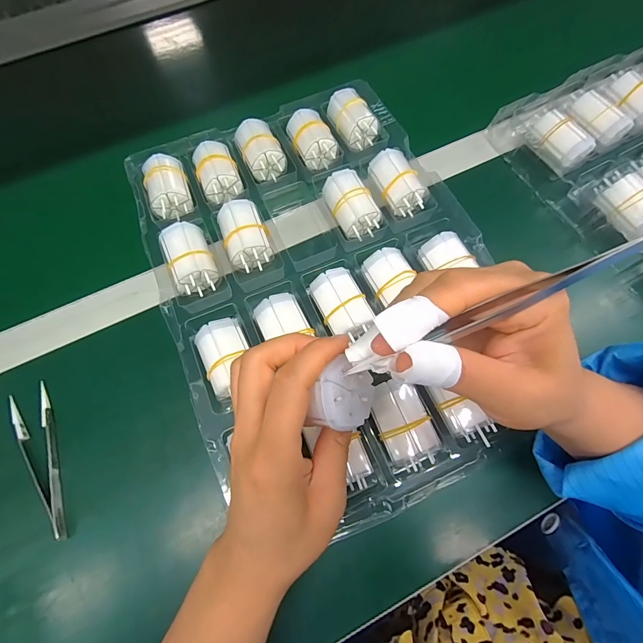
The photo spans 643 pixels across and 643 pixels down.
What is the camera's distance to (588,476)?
0.20 m

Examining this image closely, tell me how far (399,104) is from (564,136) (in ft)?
5.37

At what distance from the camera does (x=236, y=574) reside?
0.590 feet

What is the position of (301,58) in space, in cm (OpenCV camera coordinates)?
(-9.0, -118.6, 156.9)

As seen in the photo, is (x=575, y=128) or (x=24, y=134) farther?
(x=24, y=134)

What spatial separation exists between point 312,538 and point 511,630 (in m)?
0.16

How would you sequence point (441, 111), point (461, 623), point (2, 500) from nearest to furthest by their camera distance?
point (461, 623), point (2, 500), point (441, 111)

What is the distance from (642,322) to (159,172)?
0.47 metres

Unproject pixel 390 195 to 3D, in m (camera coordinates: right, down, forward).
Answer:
(0.065, -0.120, 0.332)

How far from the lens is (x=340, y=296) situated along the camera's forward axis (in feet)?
0.94

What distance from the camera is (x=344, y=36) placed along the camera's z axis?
1.51 meters

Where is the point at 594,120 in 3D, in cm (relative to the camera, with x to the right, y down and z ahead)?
(28.5, -21.0, 36.4)

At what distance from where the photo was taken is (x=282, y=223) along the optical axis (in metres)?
0.36

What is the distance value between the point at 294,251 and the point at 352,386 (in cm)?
19.8

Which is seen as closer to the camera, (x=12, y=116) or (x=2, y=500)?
(x=2, y=500)

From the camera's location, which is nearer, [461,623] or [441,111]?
[461,623]

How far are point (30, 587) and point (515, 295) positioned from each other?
42.9 centimetres

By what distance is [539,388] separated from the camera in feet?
0.49

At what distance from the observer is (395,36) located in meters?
1.49

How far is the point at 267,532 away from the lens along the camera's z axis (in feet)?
0.55

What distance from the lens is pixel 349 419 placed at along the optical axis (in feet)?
0.58

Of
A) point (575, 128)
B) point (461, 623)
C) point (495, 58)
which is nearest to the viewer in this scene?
point (461, 623)

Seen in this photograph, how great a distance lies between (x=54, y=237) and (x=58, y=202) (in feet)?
0.49
